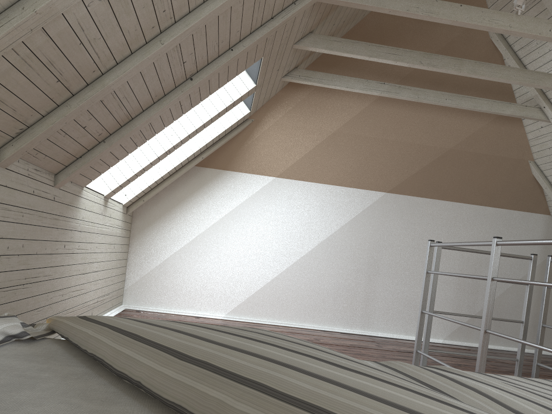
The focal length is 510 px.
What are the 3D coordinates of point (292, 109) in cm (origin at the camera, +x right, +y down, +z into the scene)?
(13, -78, 426)

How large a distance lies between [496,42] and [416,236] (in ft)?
5.46

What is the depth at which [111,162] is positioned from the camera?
110 inches

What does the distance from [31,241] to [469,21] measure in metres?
2.31

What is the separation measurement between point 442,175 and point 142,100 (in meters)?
3.09

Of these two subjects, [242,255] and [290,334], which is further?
[242,255]

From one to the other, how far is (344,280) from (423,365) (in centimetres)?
146

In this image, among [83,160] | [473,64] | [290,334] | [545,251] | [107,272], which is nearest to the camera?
[83,160]

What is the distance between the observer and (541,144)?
14.2 ft

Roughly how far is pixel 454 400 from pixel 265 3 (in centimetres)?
216

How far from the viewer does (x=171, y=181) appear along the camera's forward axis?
4.21 meters

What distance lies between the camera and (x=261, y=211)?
4545mm

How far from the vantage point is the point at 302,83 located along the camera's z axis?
3868mm

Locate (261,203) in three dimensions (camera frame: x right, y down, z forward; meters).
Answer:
(-0.13, -0.02, 4.55)

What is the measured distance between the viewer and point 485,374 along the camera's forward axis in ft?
2.67

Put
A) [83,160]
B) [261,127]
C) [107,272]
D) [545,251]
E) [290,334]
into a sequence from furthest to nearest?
[545,251], [261,127], [290,334], [107,272], [83,160]

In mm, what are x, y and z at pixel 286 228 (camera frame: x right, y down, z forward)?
(90, 191, 4557)

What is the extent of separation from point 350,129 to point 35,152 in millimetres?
2863

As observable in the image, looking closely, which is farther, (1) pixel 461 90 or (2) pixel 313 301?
(2) pixel 313 301

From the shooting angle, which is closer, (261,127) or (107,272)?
(107,272)

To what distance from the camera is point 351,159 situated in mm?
4506

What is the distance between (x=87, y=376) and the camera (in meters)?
0.56

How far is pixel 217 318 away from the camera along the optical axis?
4.38 metres
